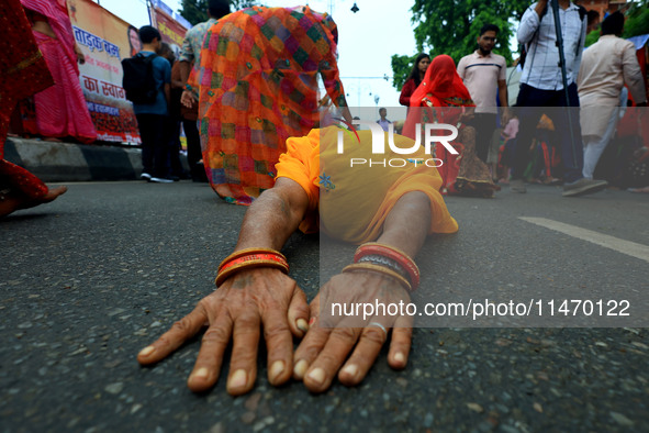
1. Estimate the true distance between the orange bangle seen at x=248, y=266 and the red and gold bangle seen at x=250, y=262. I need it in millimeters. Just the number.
5
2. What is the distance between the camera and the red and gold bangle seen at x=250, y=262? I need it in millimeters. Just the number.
417
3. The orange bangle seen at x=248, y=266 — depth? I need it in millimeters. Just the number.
417
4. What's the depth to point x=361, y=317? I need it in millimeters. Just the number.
373
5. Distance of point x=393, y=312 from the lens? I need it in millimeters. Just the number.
380
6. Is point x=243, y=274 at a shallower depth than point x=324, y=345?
No.
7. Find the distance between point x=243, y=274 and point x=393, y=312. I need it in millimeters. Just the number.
147
